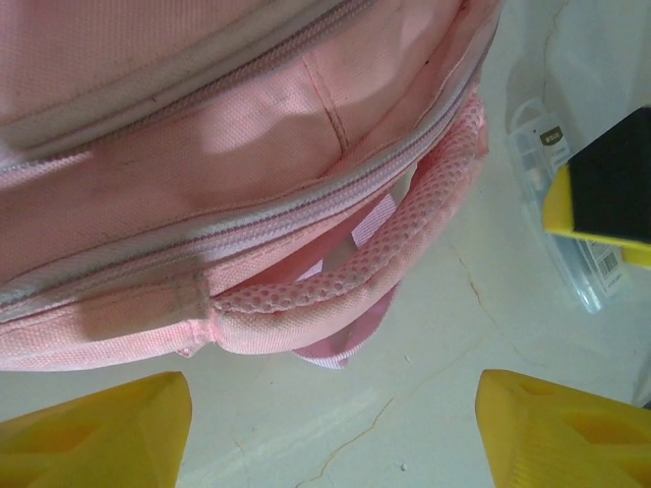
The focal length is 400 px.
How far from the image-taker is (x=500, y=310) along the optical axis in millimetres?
231

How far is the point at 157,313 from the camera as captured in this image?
0.096 m

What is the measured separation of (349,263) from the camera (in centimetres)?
12.0

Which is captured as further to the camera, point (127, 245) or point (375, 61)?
point (375, 61)

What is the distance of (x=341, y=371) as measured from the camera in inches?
7.23

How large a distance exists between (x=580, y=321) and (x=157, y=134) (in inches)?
10.85

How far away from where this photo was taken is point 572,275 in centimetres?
26.1

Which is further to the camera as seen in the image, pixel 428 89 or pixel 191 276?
pixel 428 89

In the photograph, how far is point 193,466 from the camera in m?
0.152

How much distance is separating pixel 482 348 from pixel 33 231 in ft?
0.694

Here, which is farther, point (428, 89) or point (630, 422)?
point (428, 89)

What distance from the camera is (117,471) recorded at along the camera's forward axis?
65 millimetres

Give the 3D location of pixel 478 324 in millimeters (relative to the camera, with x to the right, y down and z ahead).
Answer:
(85, 45, 223)

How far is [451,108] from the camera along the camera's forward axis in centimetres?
12.8

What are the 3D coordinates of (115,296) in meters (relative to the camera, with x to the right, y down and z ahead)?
(-0.048, 0.012, 0.091)

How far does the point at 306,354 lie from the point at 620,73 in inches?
13.99

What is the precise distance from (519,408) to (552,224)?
0.489ft
